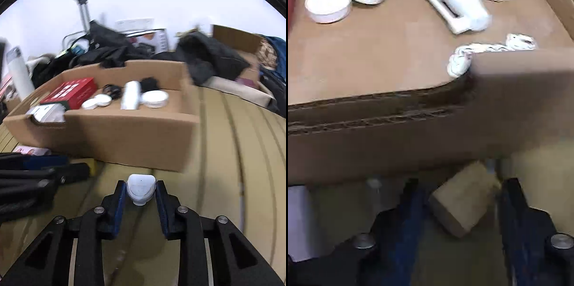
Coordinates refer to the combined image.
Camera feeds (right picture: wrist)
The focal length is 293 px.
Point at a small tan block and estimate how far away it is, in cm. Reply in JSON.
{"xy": [464, 206], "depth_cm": 11.8}
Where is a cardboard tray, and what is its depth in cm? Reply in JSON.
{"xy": [388, 137], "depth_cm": 9.4}
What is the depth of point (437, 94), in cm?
8.7
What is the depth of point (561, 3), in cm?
20.9
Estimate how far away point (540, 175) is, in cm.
14.7
